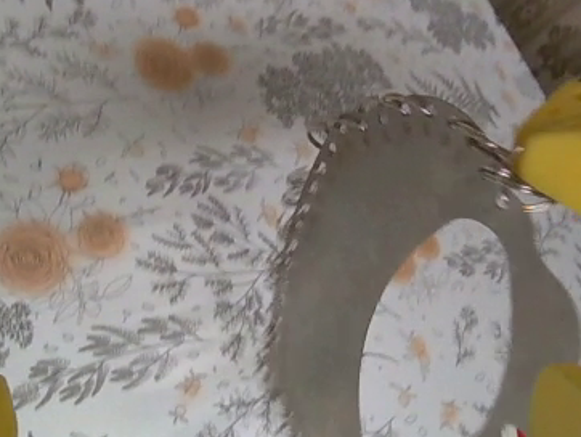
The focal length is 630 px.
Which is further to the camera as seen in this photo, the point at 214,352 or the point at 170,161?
the point at 170,161

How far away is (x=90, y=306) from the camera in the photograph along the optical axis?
1.103ft

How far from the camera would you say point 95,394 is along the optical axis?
319 millimetres

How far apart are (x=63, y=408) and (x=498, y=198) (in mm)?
231

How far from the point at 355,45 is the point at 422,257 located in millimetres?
207

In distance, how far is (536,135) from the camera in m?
0.174

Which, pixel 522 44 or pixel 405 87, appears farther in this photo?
pixel 522 44

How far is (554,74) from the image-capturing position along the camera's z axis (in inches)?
30.56

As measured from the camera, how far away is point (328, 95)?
51.6 cm

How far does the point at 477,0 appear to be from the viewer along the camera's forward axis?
0.740 metres

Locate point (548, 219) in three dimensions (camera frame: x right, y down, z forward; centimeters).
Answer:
(24.7, 0.0, 61.2)

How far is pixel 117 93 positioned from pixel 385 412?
269mm

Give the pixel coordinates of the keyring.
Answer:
(329, 312)

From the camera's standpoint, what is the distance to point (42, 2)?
0.399 meters

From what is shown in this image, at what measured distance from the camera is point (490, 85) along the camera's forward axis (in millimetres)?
666

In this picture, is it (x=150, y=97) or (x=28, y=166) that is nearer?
(x=28, y=166)

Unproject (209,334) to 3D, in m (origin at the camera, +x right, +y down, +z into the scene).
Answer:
(-0.047, 0.067, 0.367)

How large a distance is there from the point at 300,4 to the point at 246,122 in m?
0.162
